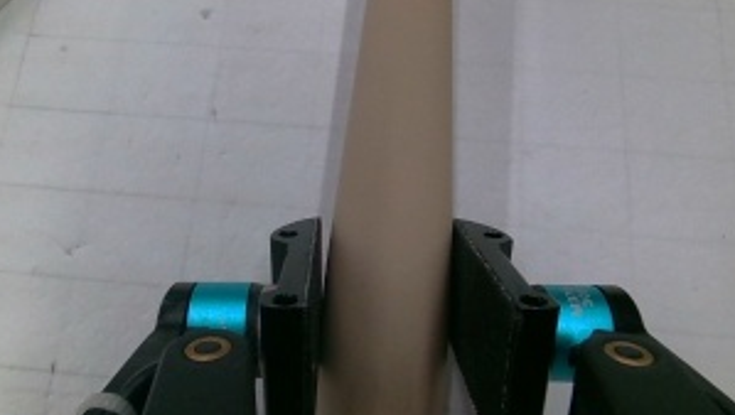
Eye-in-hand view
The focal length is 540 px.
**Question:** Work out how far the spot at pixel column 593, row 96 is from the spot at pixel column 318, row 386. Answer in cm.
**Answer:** 9.2cm

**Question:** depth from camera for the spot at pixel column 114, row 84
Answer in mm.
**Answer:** 123mm

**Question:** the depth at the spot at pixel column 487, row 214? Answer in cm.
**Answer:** 11.7cm

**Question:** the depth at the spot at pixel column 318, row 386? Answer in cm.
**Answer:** 8.3cm

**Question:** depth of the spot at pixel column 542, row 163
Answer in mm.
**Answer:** 122mm

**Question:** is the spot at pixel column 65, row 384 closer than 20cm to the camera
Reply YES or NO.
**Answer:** YES

